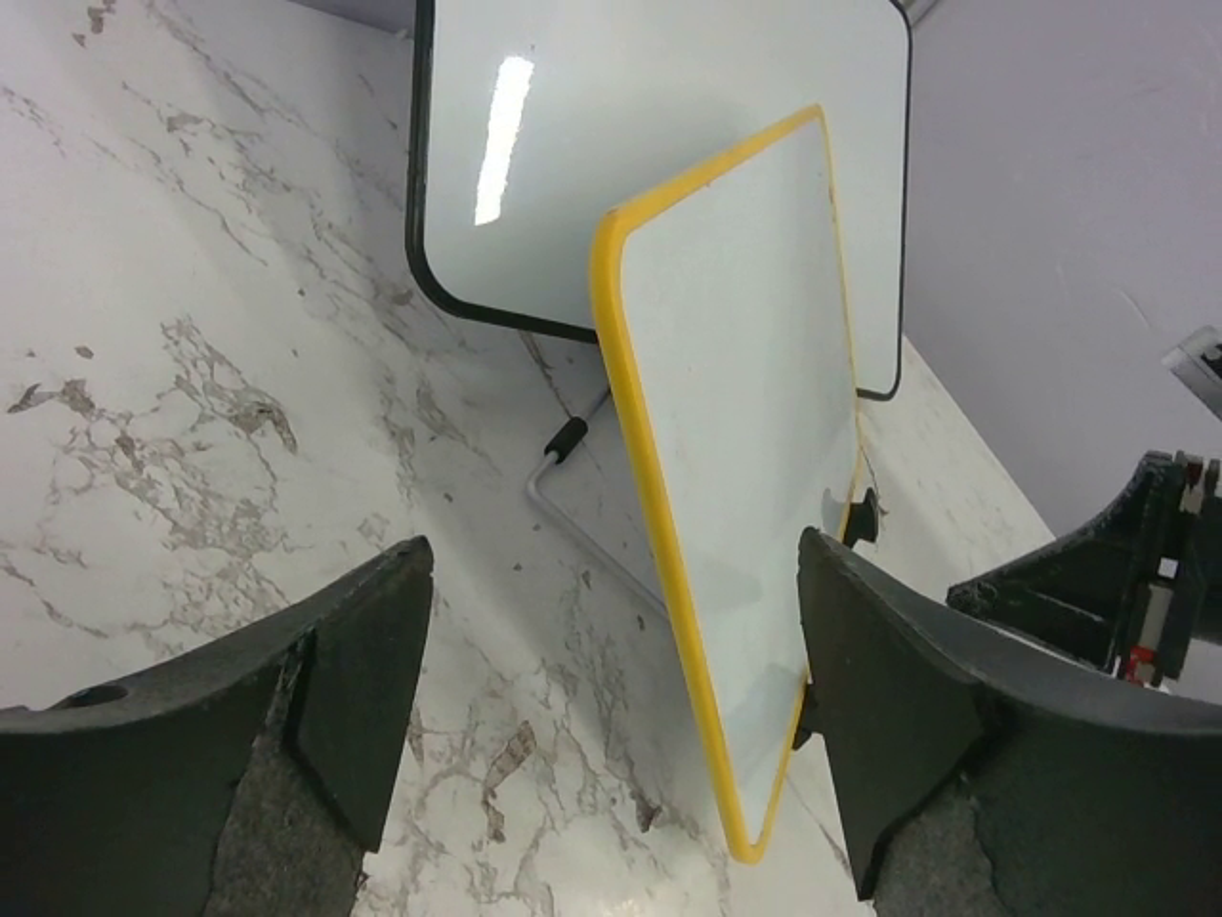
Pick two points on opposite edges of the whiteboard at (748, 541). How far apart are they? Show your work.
Physical span ≈ 22.0 cm
Edge pixels: (703, 165), (779, 795)
Span in the image = √((779 − 703)² + (795 − 165)²) = 635 px
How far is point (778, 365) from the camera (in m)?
0.291
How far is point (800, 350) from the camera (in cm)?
32.8
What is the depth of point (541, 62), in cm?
31.1
